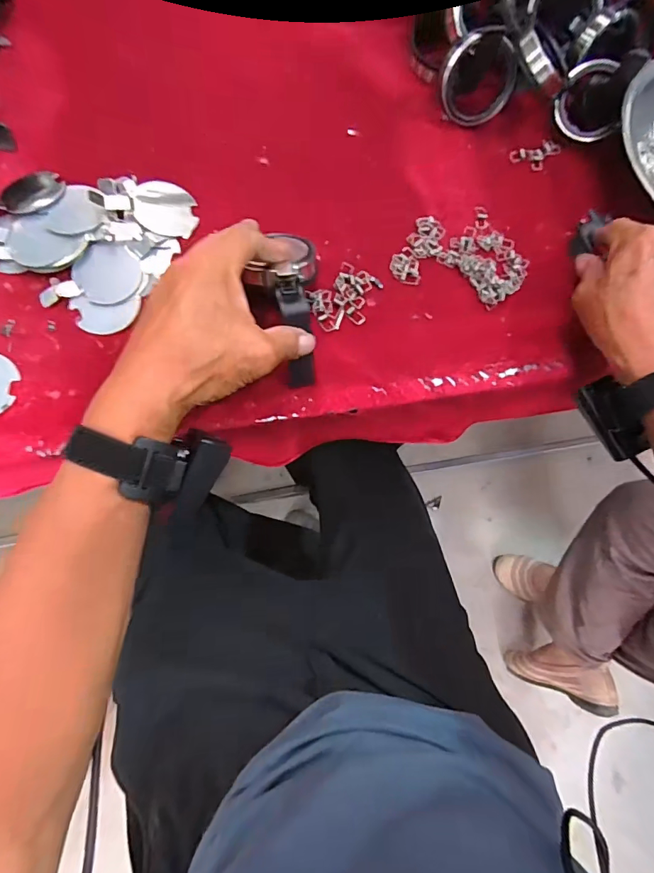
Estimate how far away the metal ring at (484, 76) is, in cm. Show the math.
Endpoints: (480, 27), (480, 126)
Actual size ≈ 9.3 cm
Size in the image = 126 − 27 = 99 px
Focal length ≈ 440 px
Depth = focal length × actual size ÷ size in the image = 440 × 9.3 ÷ 99 = 41.3 cm
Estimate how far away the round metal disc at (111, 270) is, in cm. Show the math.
Endpoints: (70, 274), (143, 274)
Actual size ≈ 6.0 cm
Size in the image = 143 − 70 = 73 px
Depth = focal length × actual size ÷ size in the image = 440 × 6.0 ÷ 73 = 36.2 cm
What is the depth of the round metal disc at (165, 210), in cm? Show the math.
Endpoints: (133, 216), (197, 217)
Actual size ≈ 5.6 cm
Size in the image = √((197 − 133)² + (217 − 216)²) = 64 px
Depth = focal length × actual size ÷ size in the image = 440 × 5.6 ÷ 64 = 38.5 cm
